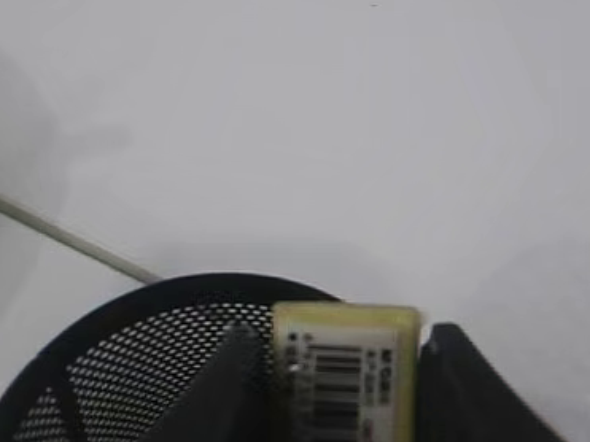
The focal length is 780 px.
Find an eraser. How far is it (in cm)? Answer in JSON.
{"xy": [341, 417], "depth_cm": 10.8}
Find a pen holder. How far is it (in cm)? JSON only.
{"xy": [91, 390], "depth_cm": 15.8}
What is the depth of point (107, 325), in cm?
15.1
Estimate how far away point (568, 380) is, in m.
0.27
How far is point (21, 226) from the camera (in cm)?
28.6
